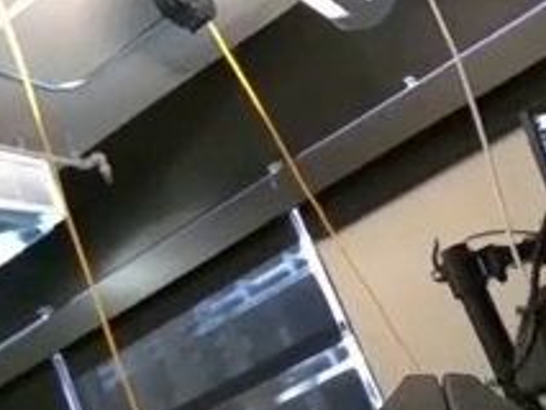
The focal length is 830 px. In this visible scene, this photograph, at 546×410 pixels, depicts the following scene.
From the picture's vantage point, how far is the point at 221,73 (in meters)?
3.619

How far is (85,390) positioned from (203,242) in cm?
93.2

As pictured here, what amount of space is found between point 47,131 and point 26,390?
48.44 inches

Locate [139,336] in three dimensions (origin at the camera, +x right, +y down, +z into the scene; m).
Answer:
(-0.585, 0.598, 3.784)

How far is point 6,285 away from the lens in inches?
159.63

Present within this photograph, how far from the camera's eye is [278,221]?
11.509 ft

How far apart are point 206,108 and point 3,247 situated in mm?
1031

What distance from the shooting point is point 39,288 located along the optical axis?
13.021ft

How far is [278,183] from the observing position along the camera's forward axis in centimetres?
345.3

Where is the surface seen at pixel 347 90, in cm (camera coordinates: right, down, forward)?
(30.7, -45.2, 335.1)

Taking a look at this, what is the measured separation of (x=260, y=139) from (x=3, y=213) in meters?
1.059

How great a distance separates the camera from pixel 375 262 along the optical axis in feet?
10.812

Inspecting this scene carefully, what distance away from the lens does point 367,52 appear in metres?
3.321

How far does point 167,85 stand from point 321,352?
4.314 feet

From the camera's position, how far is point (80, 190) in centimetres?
390.6

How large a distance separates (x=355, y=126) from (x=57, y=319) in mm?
1653

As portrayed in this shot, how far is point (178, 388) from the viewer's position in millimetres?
3676

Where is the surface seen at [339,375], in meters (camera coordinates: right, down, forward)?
(0.278, 0.697, 3.343)
